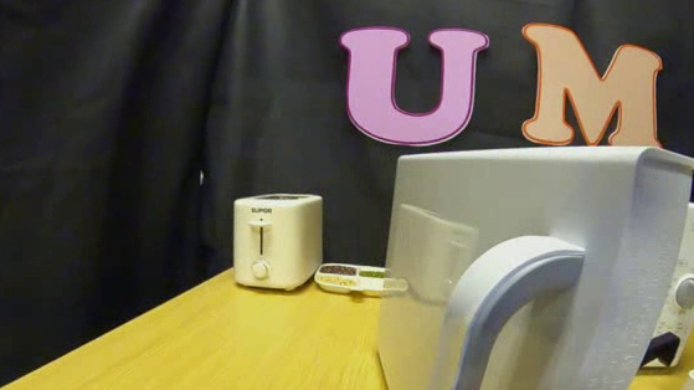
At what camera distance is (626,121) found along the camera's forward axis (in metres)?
0.664

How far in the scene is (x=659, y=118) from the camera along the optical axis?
64.8 centimetres

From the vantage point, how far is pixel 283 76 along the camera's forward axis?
34.41 inches

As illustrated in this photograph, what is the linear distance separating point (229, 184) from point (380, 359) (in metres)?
0.625

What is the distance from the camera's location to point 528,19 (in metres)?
0.720

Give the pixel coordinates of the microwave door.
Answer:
(540, 298)

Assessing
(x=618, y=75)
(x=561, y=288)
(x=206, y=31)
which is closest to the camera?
(x=561, y=288)

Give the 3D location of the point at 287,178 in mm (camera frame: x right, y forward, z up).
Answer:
(-132, 875, 44)

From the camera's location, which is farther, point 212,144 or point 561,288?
point 212,144

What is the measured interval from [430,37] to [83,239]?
789 mm

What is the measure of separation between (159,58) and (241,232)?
44.2 centimetres

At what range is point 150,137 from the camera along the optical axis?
27.79 inches

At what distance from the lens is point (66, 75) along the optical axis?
487mm

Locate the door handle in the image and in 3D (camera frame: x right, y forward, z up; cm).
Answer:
(472, 383), at (3.8, 10.0, -6.1)

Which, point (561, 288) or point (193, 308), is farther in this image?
point (193, 308)

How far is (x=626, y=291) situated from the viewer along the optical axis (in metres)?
0.091

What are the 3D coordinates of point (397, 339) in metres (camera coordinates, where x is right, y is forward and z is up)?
(0.043, 0.302, -0.133)

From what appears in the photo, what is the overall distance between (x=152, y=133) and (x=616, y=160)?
773 millimetres

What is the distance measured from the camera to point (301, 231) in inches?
26.04
